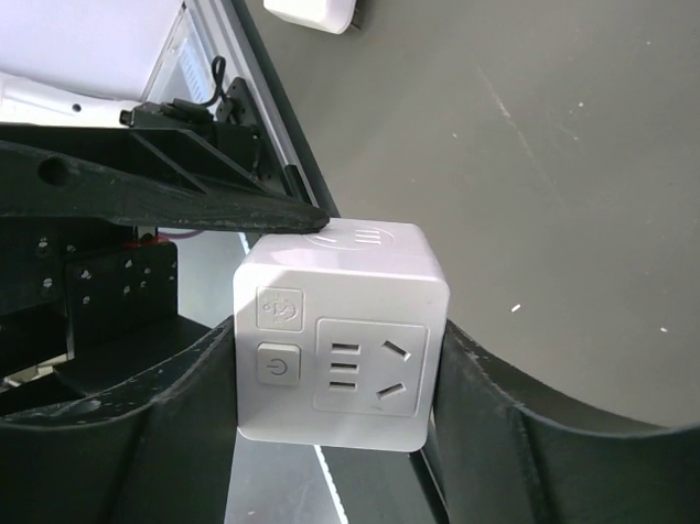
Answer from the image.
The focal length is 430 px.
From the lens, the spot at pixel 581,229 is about 0.281 m away.
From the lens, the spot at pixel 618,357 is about 0.269 m away.
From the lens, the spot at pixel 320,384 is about 0.124 m away.
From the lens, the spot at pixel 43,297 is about 0.151 m away.
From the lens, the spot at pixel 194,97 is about 0.641 m away.
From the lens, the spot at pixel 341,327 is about 0.119 m away.
